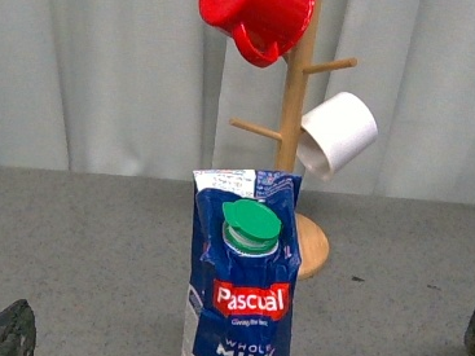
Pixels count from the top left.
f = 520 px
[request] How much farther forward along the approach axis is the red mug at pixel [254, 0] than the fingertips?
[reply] About 34.8 cm
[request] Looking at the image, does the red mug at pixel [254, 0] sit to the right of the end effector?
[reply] Yes
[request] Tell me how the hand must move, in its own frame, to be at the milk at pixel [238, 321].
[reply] Right 1.2 cm, down 12.0 cm and forward 13.9 cm
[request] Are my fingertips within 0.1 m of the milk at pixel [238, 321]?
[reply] No
